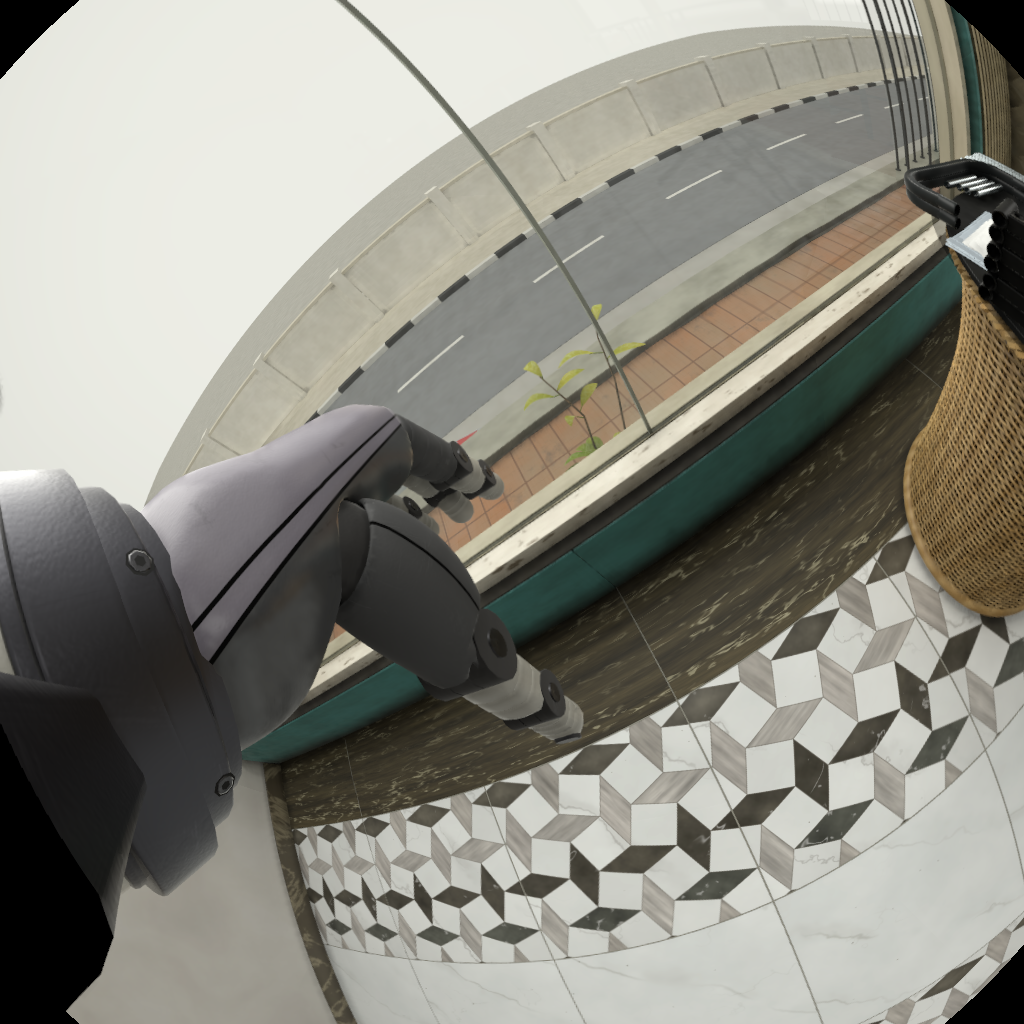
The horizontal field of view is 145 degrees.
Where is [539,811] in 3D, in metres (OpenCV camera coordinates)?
(0.061, 0.661, 0.721)

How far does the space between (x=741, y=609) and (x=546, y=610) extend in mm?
407

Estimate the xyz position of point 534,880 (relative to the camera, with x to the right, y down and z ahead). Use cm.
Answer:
(5.0, 82.4, 63.7)

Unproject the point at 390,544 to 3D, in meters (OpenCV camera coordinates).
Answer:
(-0.023, 0.006, 0.075)

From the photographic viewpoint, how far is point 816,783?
1.529ft

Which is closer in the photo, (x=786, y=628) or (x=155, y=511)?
(x=155, y=511)

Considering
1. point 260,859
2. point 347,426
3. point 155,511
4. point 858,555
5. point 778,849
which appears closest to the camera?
point 155,511

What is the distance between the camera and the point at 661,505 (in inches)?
26.86

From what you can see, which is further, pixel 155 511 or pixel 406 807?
pixel 406 807

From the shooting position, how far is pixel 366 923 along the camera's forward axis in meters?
0.732

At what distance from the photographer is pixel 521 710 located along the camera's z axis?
108mm

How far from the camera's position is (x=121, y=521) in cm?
3.4

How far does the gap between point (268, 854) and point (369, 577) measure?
67.53 inches

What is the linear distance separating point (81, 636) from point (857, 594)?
910 millimetres

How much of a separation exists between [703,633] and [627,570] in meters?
0.210

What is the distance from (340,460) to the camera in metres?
0.080

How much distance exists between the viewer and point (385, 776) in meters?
0.963

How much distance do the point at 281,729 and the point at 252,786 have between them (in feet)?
1.714

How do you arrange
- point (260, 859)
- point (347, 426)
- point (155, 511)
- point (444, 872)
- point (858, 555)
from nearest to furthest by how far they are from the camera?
1. point (155, 511)
2. point (347, 426)
3. point (858, 555)
4. point (444, 872)
5. point (260, 859)

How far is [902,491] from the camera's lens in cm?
57.2

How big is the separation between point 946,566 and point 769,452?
44.7 centimetres

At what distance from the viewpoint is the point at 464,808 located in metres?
0.807

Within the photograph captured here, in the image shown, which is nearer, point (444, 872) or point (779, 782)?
point (779, 782)
